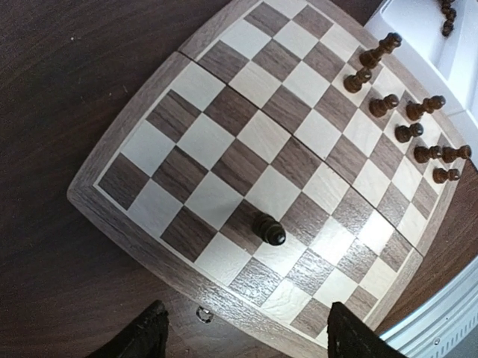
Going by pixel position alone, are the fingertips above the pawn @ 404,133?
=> No.
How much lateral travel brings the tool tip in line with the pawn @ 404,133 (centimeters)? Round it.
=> Looks like 13 centimeters to the right.
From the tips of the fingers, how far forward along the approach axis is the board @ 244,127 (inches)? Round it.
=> 5 inches in the pointing direction.
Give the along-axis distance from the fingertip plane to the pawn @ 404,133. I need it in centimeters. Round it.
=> 12 centimeters.
